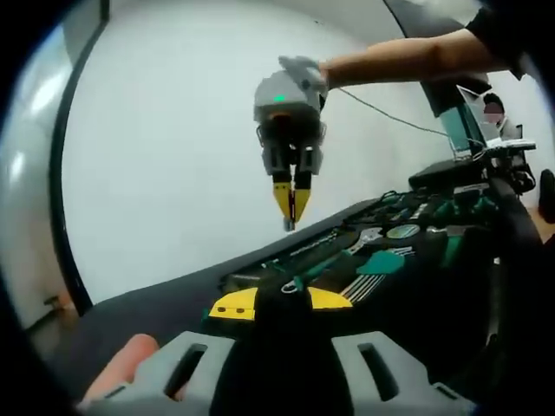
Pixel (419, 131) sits 1.346 m from the camera.
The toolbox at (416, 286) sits 0.110 m from the camera.
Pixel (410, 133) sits 1.235 m from the camera.
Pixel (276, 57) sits 0.697 m from the camera.
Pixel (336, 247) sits 0.276 m from the camera.
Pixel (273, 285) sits 0.211 m from the camera.
